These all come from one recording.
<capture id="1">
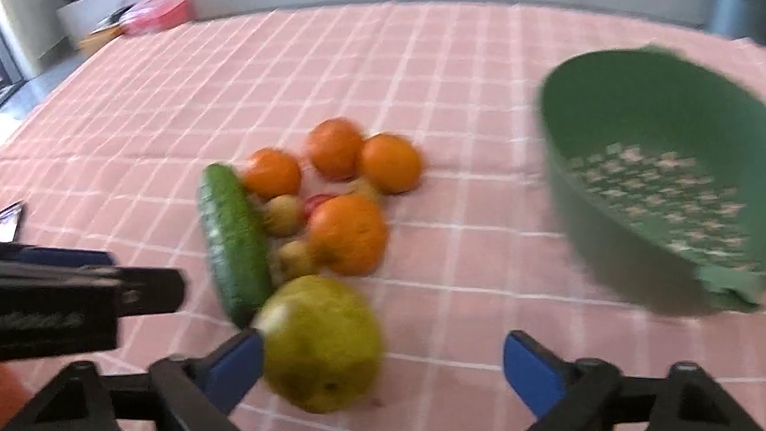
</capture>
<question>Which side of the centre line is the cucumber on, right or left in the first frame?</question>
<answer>left</answer>
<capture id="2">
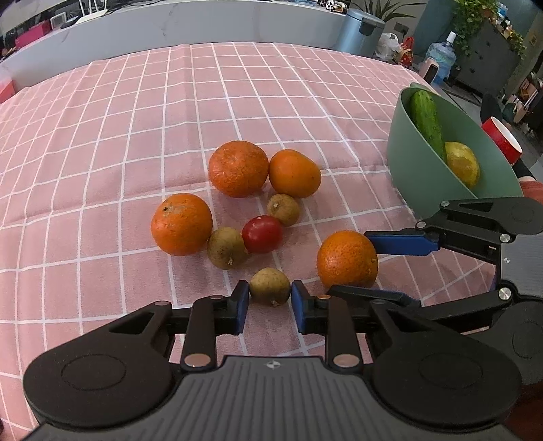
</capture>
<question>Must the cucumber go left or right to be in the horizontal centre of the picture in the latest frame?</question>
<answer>left</answer>
